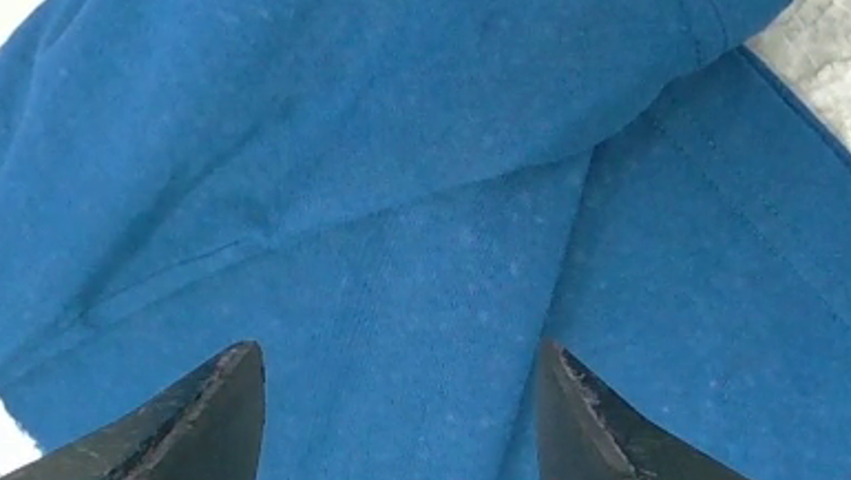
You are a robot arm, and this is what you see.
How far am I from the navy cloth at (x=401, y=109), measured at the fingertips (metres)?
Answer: 0.090 m.
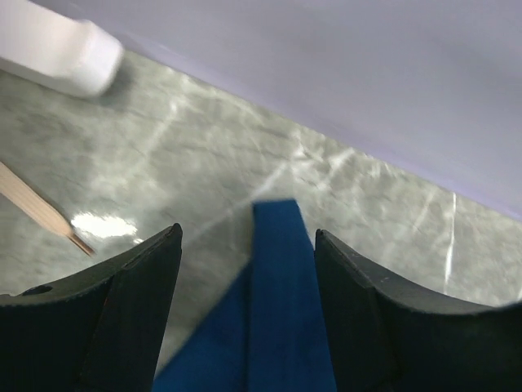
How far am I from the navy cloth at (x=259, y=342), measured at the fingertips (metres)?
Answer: 0.063 m.
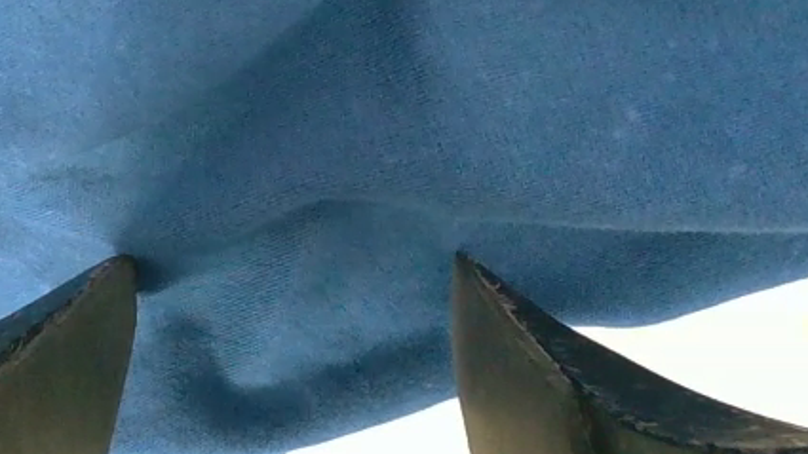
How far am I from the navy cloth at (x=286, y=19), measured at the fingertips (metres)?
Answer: 0.051 m.
